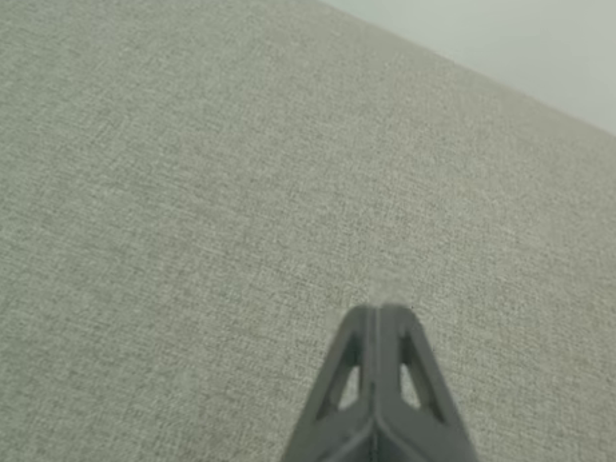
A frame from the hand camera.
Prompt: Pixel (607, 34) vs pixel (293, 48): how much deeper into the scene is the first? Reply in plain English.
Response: Pixel (607, 34) is farther from the camera than pixel (293, 48) by 21.0 centimetres.

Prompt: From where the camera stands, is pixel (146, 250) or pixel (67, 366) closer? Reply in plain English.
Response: Comparing pixel (146, 250) and pixel (67, 366), the smaller distance from the camera belongs to pixel (67, 366).

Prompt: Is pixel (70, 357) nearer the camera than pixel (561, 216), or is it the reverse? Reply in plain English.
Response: Between pixel (561, 216) and pixel (70, 357), the nearer to the camera turns out to be pixel (70, 357).

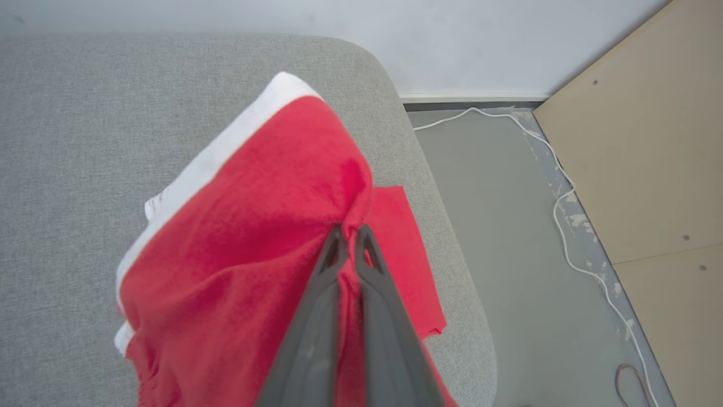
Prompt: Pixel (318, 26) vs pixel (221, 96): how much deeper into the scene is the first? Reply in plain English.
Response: Pixel (318, 26) is farther from the camera than pixel (221, 96) by 20.7 centimetres.

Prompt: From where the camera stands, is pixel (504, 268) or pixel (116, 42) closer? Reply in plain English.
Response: Comparing pixel (504, 268) and pixel (116, 42), the smaller distance from the camera belongs to pixel (116, 42).

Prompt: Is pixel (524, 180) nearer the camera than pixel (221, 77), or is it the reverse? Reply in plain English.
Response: Between pixel (221, 77) and pixel (524, 180), the nearer to the camera turns out to be pixel (221, 77).

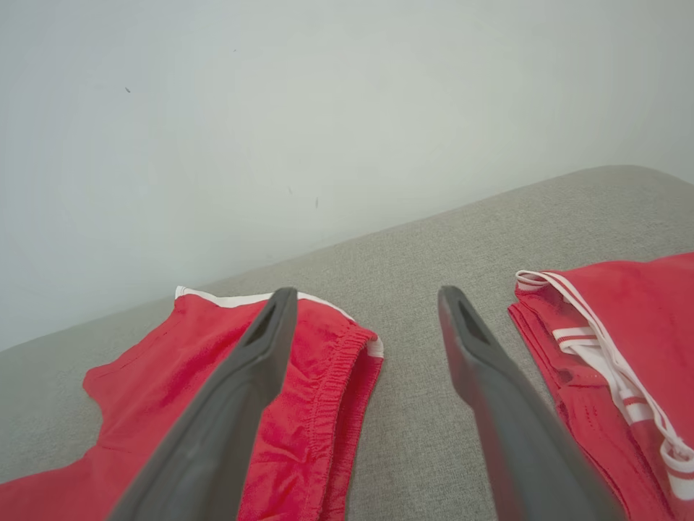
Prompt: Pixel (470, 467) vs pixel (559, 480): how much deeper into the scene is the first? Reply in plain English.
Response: Pixel (470, 467) is farther from the camera than pixel (559, 480) by 13.6 centimetres.

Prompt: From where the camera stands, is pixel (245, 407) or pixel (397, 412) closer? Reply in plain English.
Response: Comparing pixel (245, 407) and pixel (397, 412), the smaller distance from the camera belongs to pixel (245, 407).

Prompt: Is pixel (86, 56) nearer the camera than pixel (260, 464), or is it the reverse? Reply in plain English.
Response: Between pixel (260, 464) and pixel (86, 56), the nearer to the camera turns out to be pixel (260, 464).

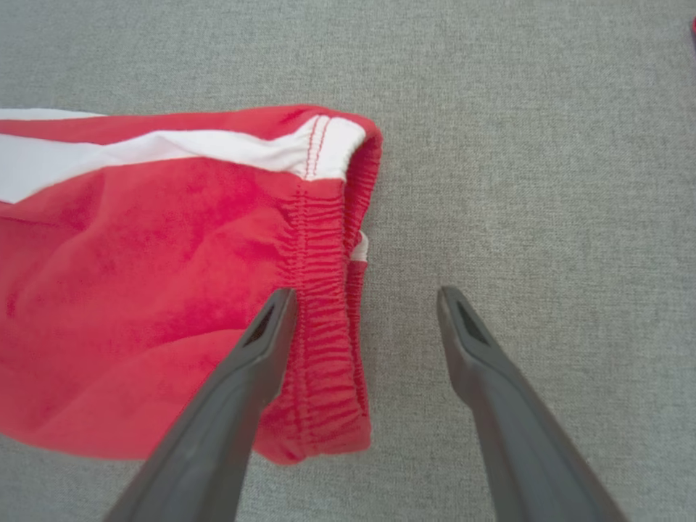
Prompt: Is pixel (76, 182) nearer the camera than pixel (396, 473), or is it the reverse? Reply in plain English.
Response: Between pixel (396, 473) and pixel (76, 182), the nearer to the camera turns out to be pixel (396, 473).

